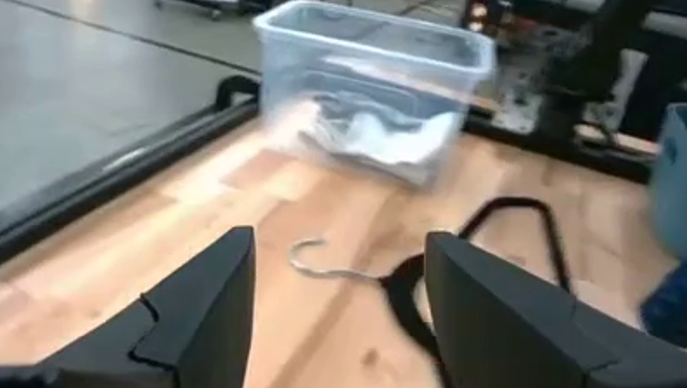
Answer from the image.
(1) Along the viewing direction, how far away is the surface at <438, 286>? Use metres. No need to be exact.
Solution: 0.10m
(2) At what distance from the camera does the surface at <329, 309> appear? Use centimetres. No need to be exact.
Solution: 43cm
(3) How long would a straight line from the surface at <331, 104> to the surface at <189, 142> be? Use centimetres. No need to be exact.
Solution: 17cm
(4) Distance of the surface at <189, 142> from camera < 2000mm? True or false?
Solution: true
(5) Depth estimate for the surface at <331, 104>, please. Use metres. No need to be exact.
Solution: 0.65m
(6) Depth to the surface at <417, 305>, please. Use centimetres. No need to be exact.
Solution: 45cm
